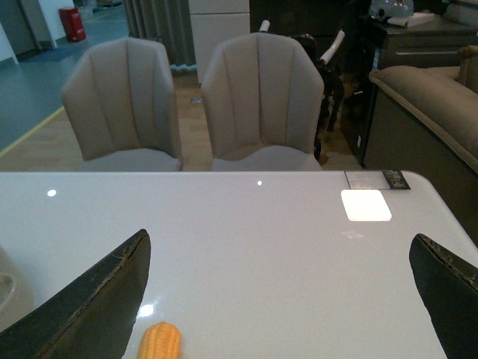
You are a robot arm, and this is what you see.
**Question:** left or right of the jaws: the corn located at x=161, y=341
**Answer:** left

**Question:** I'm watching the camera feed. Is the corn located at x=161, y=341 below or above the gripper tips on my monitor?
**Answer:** below

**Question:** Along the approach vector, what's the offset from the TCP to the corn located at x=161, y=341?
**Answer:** 14.0 cm

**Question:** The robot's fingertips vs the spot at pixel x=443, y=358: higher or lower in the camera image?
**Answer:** higher

